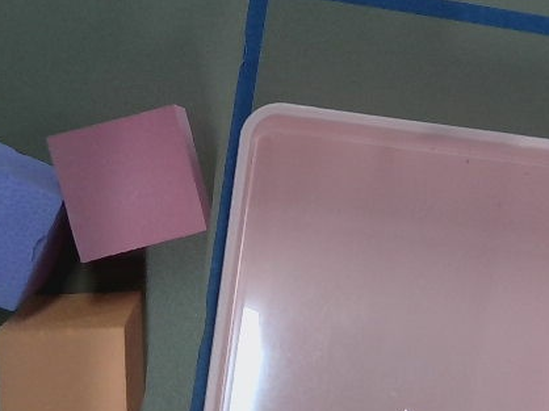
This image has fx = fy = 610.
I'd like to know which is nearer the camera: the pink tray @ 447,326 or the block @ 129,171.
the block
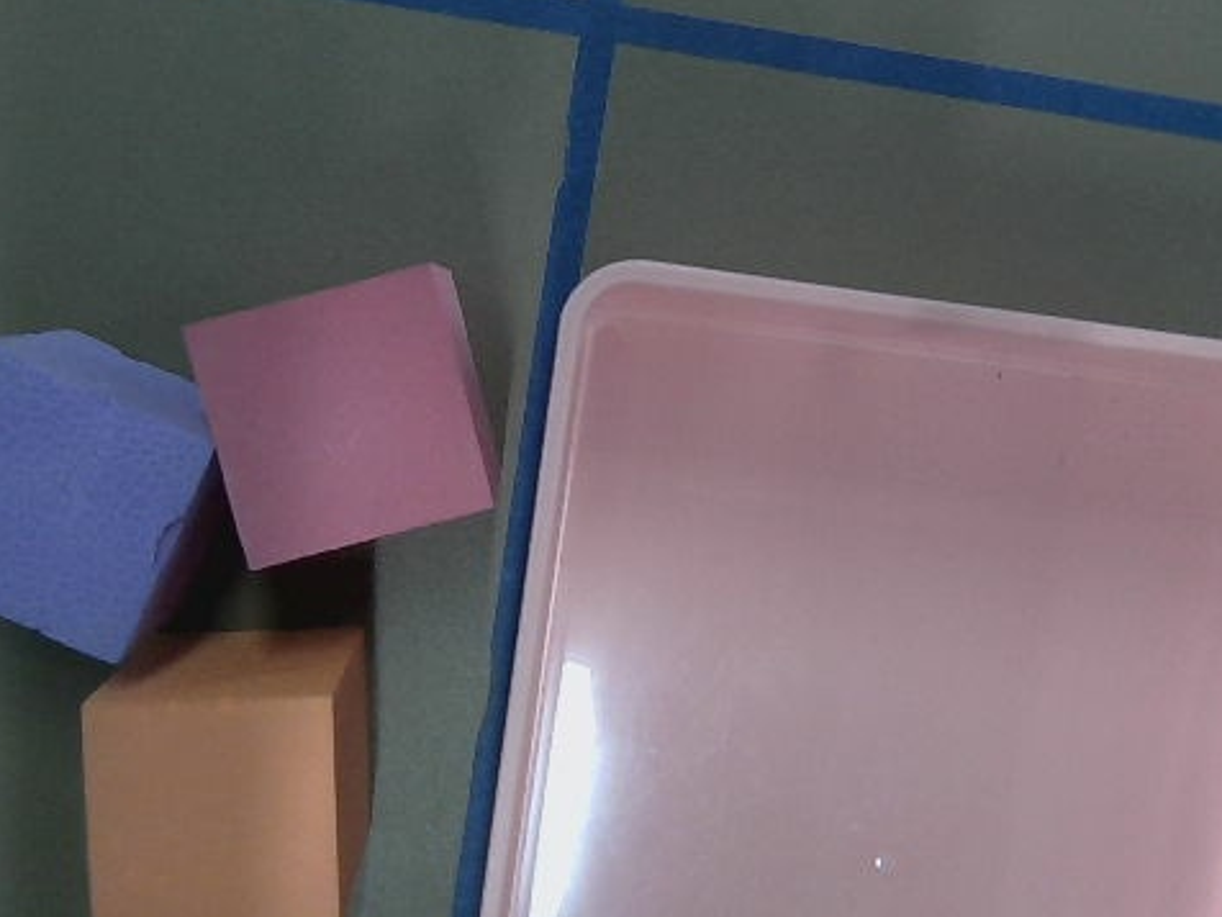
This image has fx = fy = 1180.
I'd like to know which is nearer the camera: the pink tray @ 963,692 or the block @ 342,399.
the block
